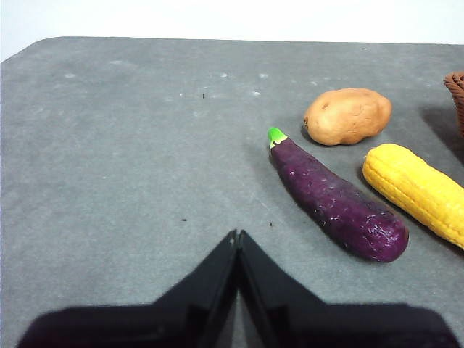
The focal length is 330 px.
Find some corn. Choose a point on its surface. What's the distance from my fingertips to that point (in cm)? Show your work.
Where the fingertips would meet: at (237, 241), depth ≈ 13.3 cm
Corn: at (417, 190), depth ≈ 26.6 cm
Ahead = object depth - fingertip depth = 26.6 - 13.3 = 13.3 cm
Right of the fingertips ≈ 14.5 cm
Down from the fingertips ≈ -1.4 cm
Total distance = √(ahead² + right² + down²) = √(13.3² + 14.5² + (-1.4)²) = 19.7 cm
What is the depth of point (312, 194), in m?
0.264
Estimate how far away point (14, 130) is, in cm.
37.7
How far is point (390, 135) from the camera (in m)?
0.393
